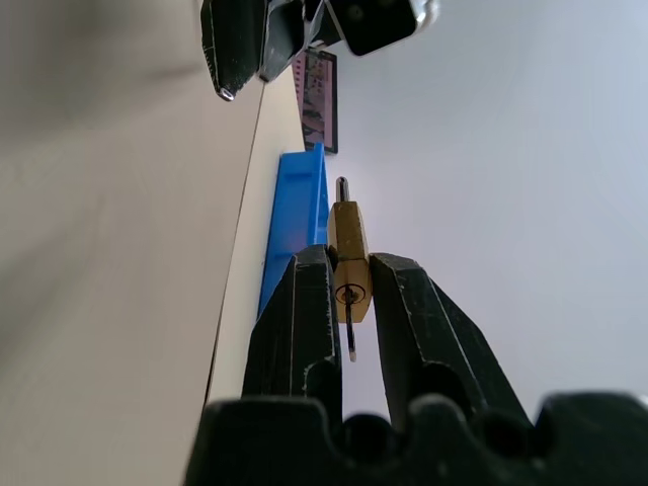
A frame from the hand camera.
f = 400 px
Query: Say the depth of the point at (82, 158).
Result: 16.6 centimeters.
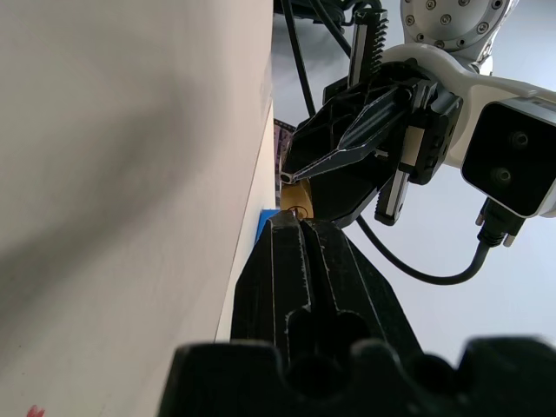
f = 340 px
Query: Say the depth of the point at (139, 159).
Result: 16.4 centimeters.
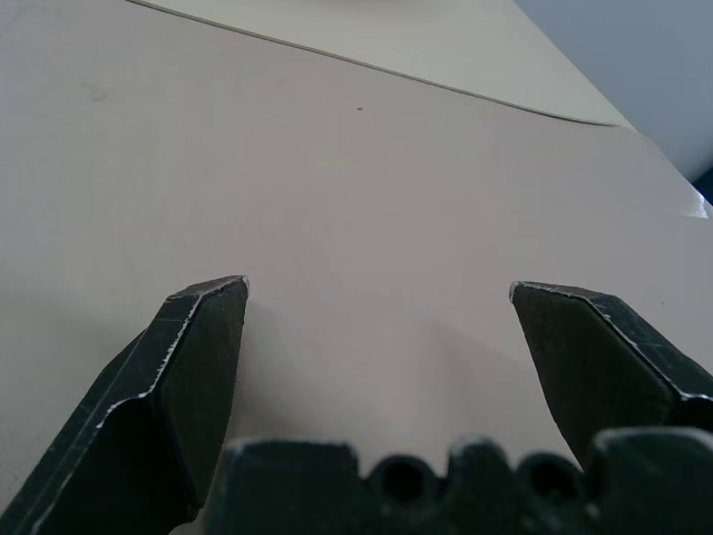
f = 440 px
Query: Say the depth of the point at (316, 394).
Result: 10.5 centimeters.
